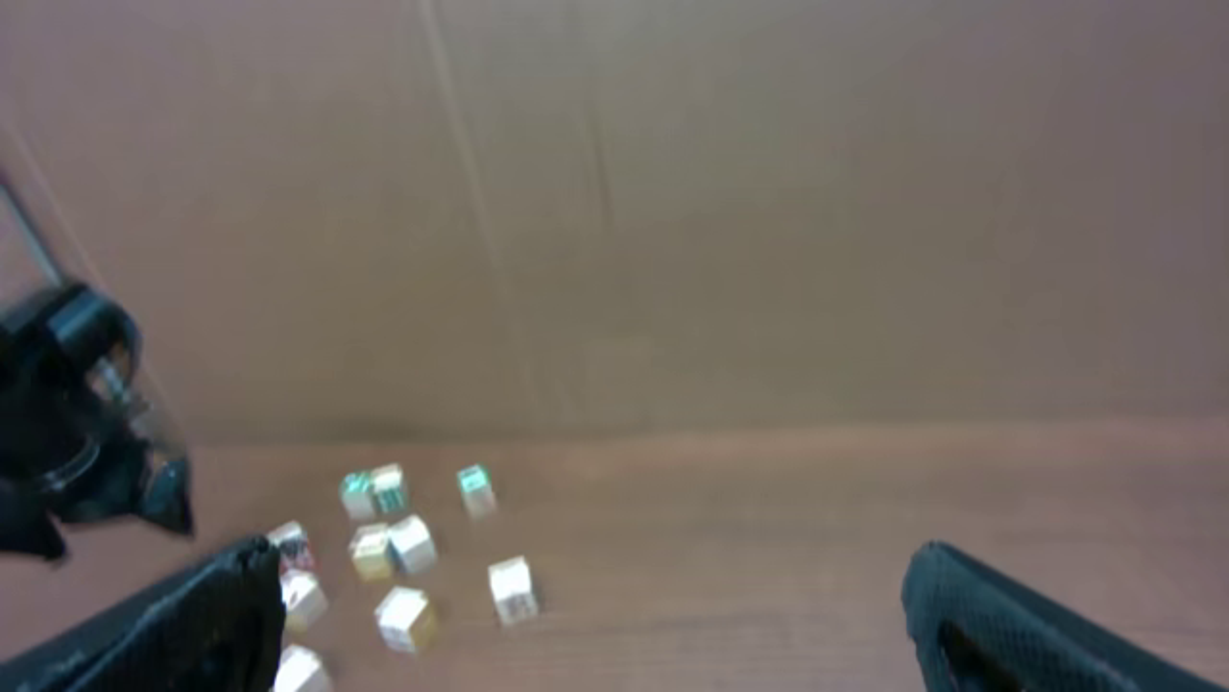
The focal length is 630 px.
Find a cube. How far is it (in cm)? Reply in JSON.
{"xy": [408, 623], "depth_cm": 48.2}
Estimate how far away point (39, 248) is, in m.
0.865
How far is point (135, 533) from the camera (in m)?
0.748
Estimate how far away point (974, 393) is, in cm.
61.5
